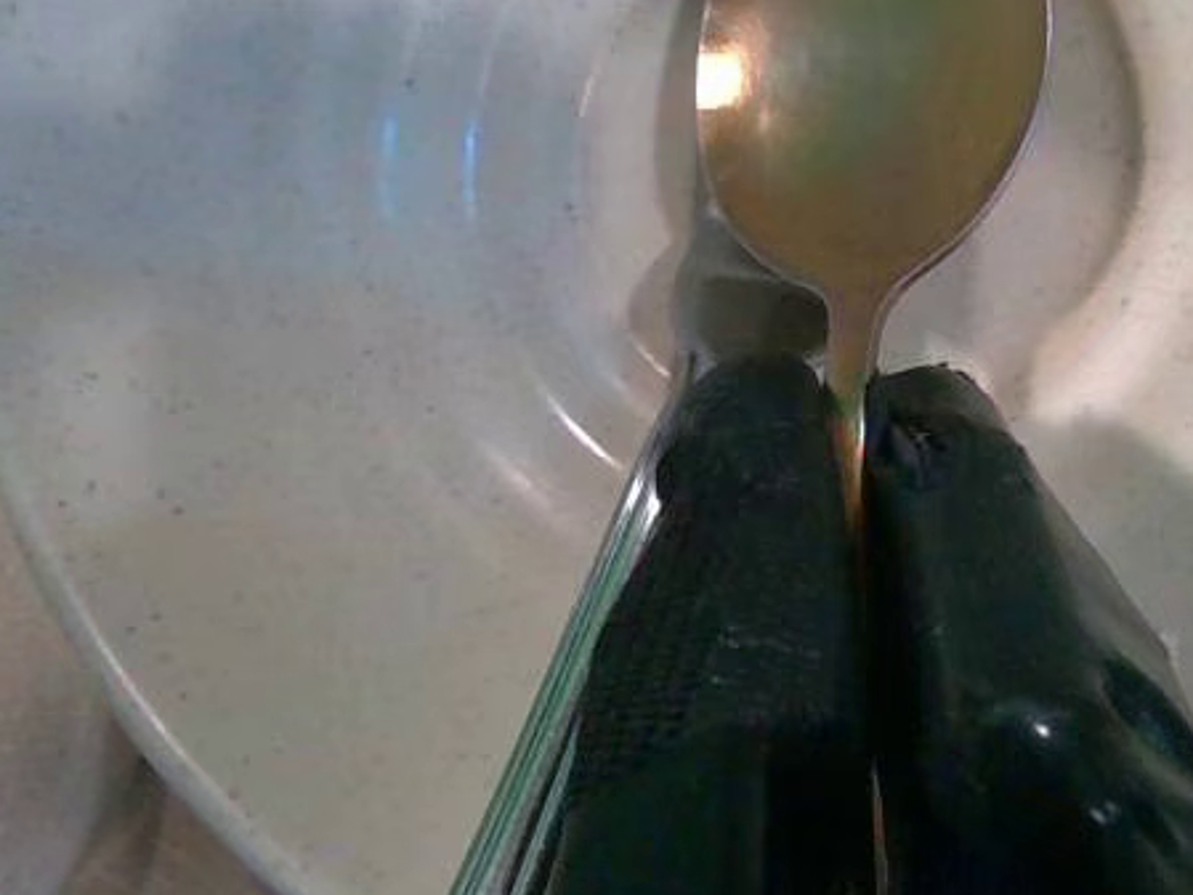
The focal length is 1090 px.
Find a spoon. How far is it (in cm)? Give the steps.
Pixel: (872, 49)
Opposite edges: (698, 106), (1012, 163)
Size in the image = √((1012 − 698)² + (163 − 106)²) = 319 px
Physical size ≈ 3.5 cm
Distance = focal length × physical size ÷ size in the image = 1090 × 3.5 ÷ 319 = 12.0 cm
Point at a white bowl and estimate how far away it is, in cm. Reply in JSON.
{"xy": [317, 171], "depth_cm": 13.3}
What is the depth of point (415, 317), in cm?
13.8
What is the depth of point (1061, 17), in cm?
12.0
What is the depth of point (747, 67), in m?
0.120
